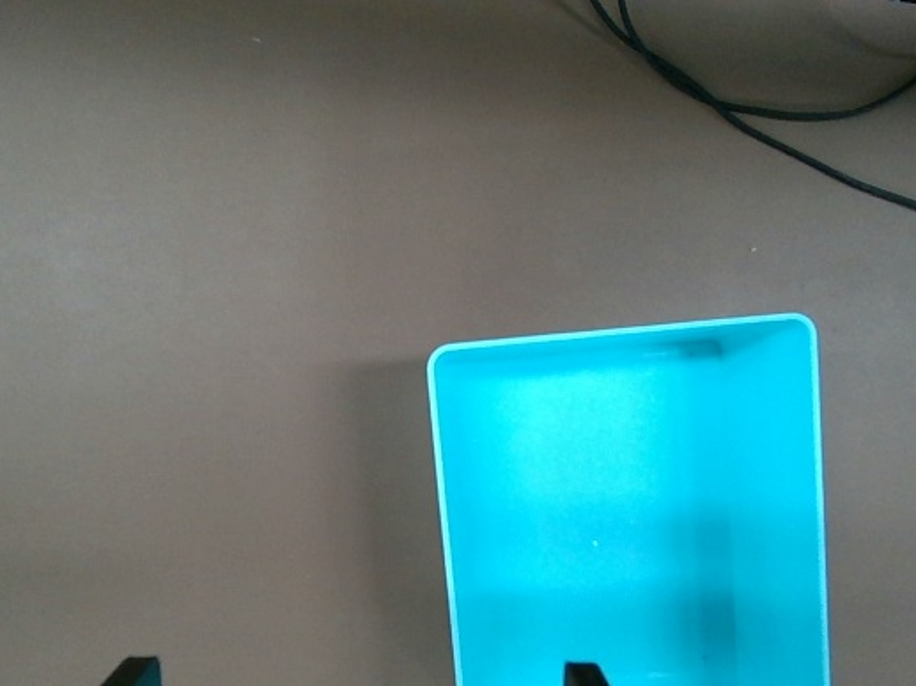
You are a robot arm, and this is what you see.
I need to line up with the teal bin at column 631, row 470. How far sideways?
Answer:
Just about 17.9 cm right.
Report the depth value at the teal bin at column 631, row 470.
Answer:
Depth: 51.8 cm.
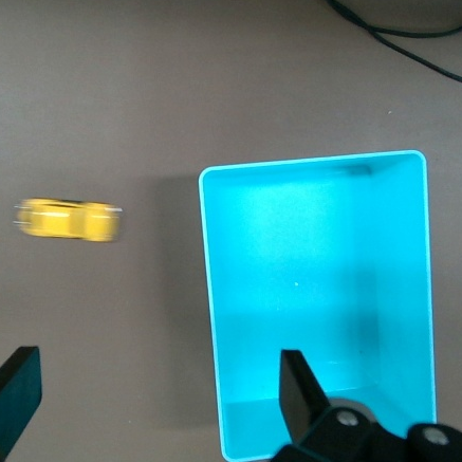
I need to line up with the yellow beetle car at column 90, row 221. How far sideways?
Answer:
Just about 10.7 cm left.
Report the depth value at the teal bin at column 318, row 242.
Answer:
Depth: 52.6 cm.
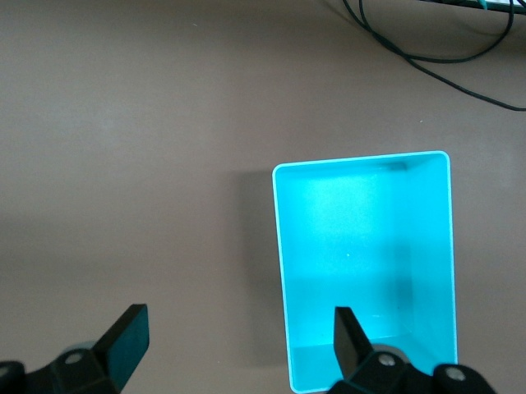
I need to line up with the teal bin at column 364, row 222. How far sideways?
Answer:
Just about 17.8 cm right.
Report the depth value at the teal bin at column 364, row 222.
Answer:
Depth: 52.5 cm.
